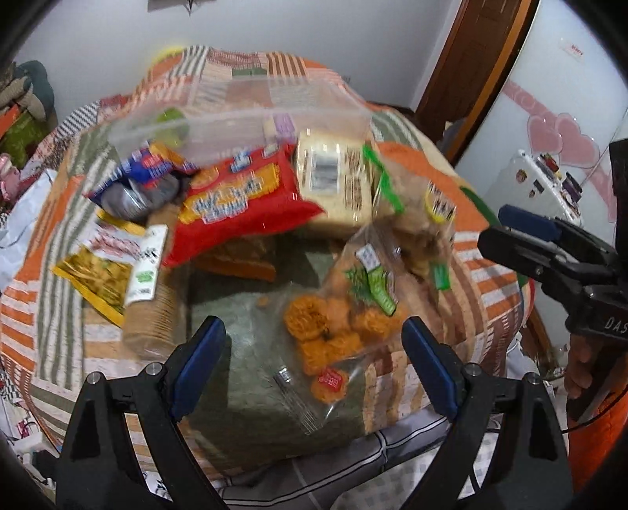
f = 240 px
Question: Give me the depth of the spot at <199, 446>. (Unit: metres) Answer in a sentence.
Answer: The spot at <199, 446> appears at a camera distance of 0.093 m.

Question: Give me the depth of the spot at <119, 204>. (Unit: metres) Answer in a sentence.
Answer: The spot at <119, 204> appears at a camera distance of 0.144 m.

Question: Give me the depth of the spot at <161, 220>. (Unit: metres) Answer in a sentence.
Answer: The spot at <161, 220> appears at a camera distance of 0.144 m.

Question: Give me the depth of the spot at <509, 195>. (Unit: metres) Answer in a sentence.
Answer: The spot at <509, 195> appears at a camera distance of 0.651 m.

Question: Give me the depth of the spot at <311, 134>. (Unit: metres) Answer in a sentence.
Answer: The spot at <311, 134> appears at a camera distance of 0.163 m.

